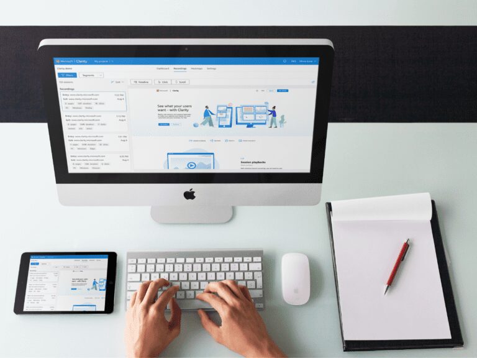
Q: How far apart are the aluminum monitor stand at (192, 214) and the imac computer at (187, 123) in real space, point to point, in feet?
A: about 0.8 ft
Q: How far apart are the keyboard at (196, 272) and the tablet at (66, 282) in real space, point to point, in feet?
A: about 0.9 ft
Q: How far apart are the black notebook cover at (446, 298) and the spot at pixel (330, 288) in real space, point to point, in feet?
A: about 0.8 ft
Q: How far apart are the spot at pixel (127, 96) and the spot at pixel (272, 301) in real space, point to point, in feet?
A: about 1.7 ft
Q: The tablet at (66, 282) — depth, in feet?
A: about 4.6 ft
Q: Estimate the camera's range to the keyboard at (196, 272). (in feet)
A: about 4.6 ft
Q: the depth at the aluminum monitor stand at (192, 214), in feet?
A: about 4.9 ft
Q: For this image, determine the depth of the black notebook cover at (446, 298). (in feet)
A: about 4.5 ft
